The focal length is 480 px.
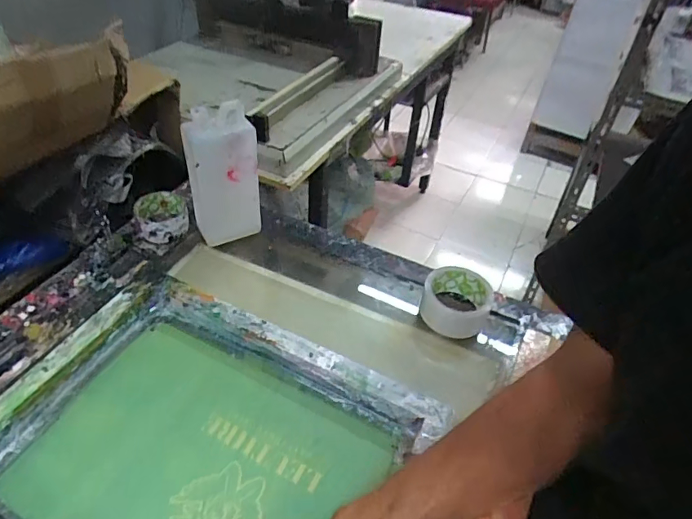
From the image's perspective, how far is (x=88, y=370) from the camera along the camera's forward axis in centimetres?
57.5

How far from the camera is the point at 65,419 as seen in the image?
53.5cm

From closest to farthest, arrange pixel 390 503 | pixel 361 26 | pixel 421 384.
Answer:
pixel 390 503
pixel 421 384
pixel 361 26

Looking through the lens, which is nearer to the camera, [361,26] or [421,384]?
[421,384]

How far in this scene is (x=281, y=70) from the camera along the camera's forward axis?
1208 millimetres

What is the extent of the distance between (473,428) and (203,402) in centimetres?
31.4

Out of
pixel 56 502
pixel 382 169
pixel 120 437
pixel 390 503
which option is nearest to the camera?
pixel 390 503

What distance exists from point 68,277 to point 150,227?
13.7 cm

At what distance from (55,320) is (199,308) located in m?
0.197

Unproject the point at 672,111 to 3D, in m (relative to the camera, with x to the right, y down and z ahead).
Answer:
(0.823, -0.375, 1.252)

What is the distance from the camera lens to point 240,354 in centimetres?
62.0

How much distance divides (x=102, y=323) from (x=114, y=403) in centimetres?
10.1

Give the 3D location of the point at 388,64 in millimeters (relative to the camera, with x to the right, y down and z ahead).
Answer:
(116, -545, 1344)

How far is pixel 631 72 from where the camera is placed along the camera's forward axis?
1200 mm

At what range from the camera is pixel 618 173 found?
162.8cm

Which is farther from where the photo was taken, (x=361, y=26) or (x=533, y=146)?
(x=533, y=146)

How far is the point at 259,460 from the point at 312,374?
0.113 m

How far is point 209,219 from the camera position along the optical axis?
2.405ft

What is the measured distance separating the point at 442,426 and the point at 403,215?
1595mm

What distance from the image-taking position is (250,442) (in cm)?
53.4

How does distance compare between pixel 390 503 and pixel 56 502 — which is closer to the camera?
pixel 390 503

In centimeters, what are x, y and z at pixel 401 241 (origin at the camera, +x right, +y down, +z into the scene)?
(23.4, -7.4, 203.2)

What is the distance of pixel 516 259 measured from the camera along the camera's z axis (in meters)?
1.982
